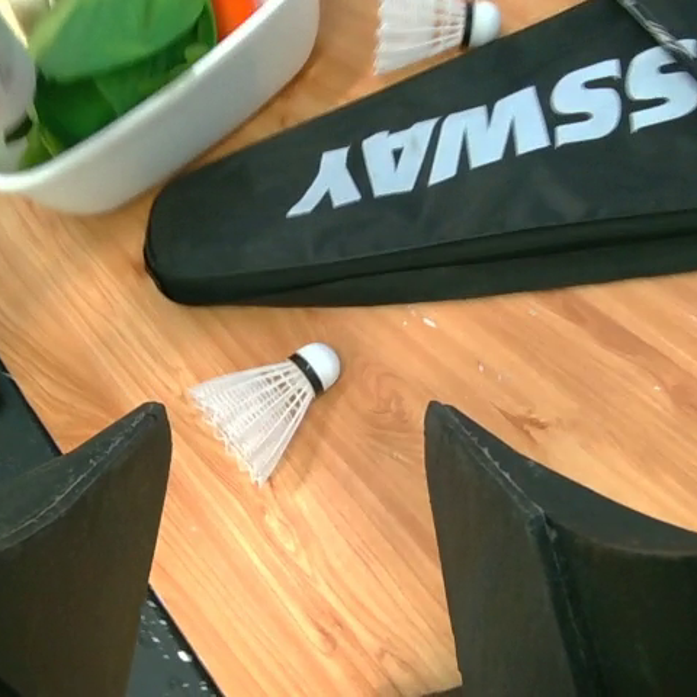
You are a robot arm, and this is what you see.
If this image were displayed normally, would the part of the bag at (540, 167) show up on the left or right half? right
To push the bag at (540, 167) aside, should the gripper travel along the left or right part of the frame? right
